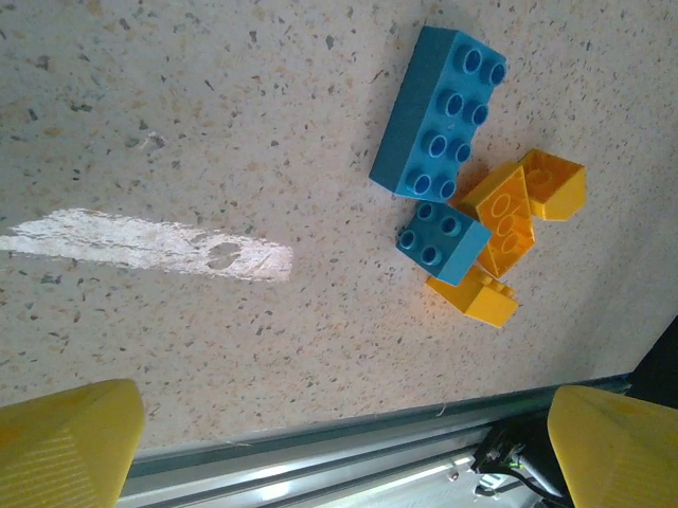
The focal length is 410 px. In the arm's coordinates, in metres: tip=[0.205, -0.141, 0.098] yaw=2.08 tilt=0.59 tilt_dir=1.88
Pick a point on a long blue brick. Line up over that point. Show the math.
Long blue brick: at (440, 111)
Where the gripper would land: (217, 235)
Error right in the picture ~ 0.085 m
Error up in the picture ~ 0.038 m
Picture right, in the arm's axes = (cos(yaw), sin(yaw)) = (cos(2.08), sin(2.08)) = (-0.487, 0.873)
Picture up, in the arm's axes = (-sin(yaw), cos(yaw)) = (-0.873, -0.487)
Move = error right * picture right + error up * picture up = 0.085 * (-0.487, 0.873) + 0.038 * (-0.873, -0.487) = (-0.075, 0.056) m
New position = tip + move = (0.205, -0.141) + (-0.075, 0.056) = (0.130, -0.085) m
Length of the move = sqrt((-0.075)**2 + 0.056**2) = 0.094 m
Lined up before moving (within 0.02 m)? 0.094 >= 0.02, so no
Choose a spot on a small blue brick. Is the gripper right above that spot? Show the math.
Small blue brick: at (444, 241)
Where the gripper would land: (217, 235)
Error right in the picture ~ 0.095 m
Error up in the picture ~ -0.021 m
Picture right, in the arm's axes = (cos(yaw), sin(yaw)) = (cos(2.08), sin(2.08)) = (-0.487, 0.873)
Picture up, in the arm's axes = (-sin(yaw), cos(yaw)) = (-0.873, -0.487)
Move = error right * picture right + error up * picture up = 0.095 * (-0.487, 0.873) + (-0.021) * (-0.873, -0.487) = (-0.028, 0.093) m
New position = tip + move = (0.205, -0.141) + (-0.028, 0.093) = (0.177, -0.048) m
Length of the move = sqrt((-0.028)**2 + 0.093**2) = 0.097 m
Lined up (within 0.02 m)? 0.097 >= 0.02, so no
